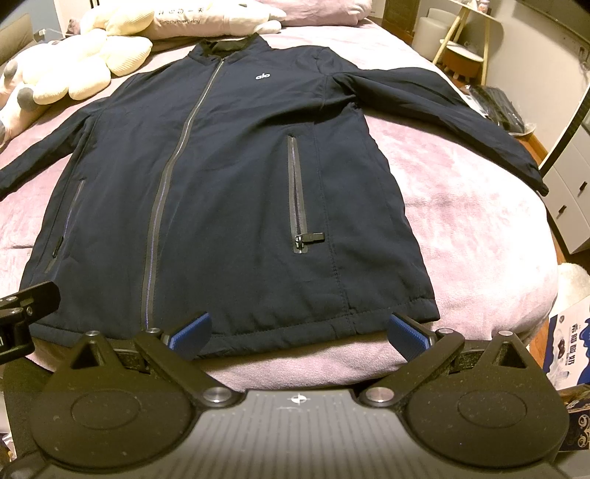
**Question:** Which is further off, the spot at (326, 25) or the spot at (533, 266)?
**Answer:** spot at (326, 25)

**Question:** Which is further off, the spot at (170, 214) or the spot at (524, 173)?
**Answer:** spot at (524, 173)

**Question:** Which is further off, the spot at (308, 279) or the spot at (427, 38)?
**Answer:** spot at (427, 38)

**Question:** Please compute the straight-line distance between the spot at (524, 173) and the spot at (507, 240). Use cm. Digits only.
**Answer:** 15.8

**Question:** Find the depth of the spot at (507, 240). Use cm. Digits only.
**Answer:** 28.6

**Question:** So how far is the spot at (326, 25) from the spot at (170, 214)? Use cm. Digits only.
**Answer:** 92.3

